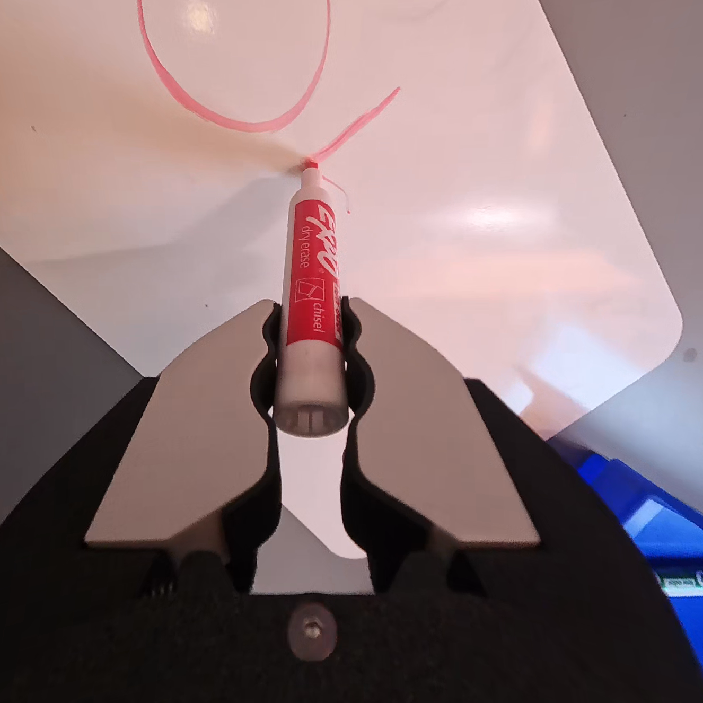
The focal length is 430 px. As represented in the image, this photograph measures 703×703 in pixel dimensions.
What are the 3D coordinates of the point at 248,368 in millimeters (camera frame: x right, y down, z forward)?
(-24, 4, 96)

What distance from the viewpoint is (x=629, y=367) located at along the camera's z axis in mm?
248

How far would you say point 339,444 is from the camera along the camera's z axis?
233mm

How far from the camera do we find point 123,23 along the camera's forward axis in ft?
0.47

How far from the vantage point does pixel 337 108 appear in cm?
17.0

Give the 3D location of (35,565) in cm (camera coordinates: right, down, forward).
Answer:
(-4.5, 3.0, 5.7)

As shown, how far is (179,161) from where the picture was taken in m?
0.17

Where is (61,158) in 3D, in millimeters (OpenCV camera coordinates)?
(-116, -77, 157)

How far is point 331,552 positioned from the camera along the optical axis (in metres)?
0.26

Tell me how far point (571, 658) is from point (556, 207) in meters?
0.20

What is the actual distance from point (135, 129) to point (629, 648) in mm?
200

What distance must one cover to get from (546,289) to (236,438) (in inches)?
7.46

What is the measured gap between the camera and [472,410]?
0.09m

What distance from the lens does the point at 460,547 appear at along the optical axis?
65 millimetres

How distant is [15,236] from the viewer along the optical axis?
0.16 m
